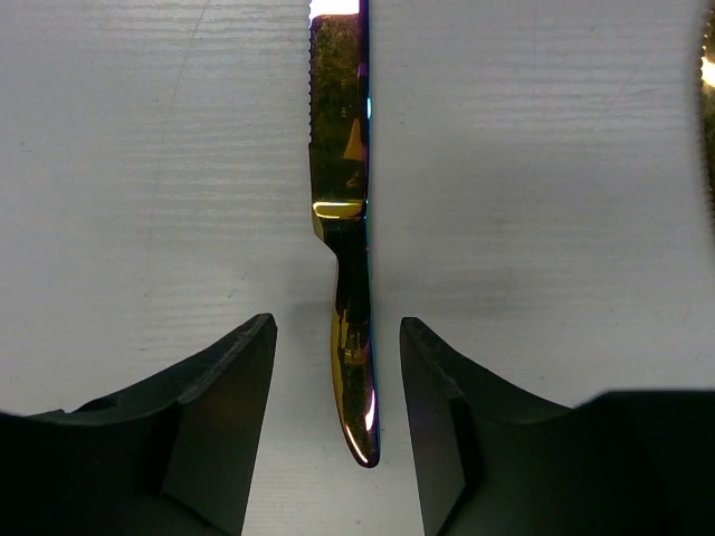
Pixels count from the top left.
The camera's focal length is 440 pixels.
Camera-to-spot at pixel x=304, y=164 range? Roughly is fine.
145 mm
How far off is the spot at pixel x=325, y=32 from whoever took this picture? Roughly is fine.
129 mm
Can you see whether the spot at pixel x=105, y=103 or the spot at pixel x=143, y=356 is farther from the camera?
the spot at pixel x=143, y=356
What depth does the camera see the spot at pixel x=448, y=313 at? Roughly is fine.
162 mm
